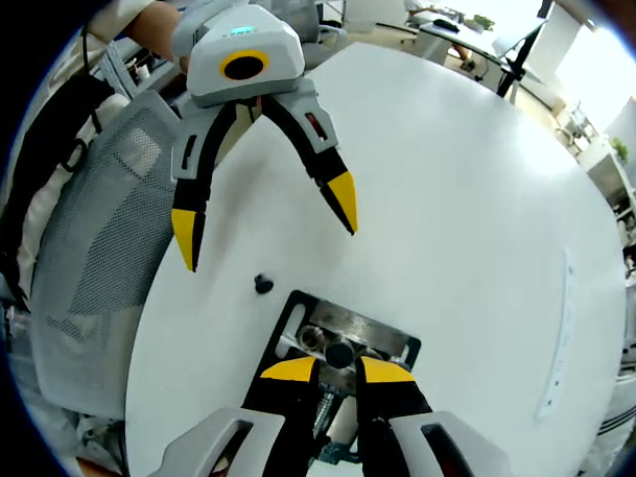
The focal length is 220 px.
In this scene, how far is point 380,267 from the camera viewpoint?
0.721 ft

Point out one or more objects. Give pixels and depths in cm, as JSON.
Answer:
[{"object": "dark rubber stopper", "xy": [339, 354], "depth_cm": 12.2}]

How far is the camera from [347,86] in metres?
0.338

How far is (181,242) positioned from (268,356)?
13.0cm

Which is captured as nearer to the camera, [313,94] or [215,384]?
[313,94]

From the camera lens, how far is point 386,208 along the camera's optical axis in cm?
24.4

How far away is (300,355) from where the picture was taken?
6.05 inches

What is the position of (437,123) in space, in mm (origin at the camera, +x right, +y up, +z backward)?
(197, 200, -301)

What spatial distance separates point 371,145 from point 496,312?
0.893ft

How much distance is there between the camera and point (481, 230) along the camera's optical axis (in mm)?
230

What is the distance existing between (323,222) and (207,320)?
167 mm

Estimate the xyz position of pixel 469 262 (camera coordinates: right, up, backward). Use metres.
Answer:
(0.178, -0.026, -0.216)

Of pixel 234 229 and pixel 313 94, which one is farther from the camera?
pixel 234 229

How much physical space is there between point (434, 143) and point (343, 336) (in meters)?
0.301

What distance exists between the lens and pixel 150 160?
22.0 cm

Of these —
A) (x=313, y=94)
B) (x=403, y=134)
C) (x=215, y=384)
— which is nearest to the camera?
(x=313, y=94)

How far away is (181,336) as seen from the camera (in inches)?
7.88

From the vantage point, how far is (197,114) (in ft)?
0.414
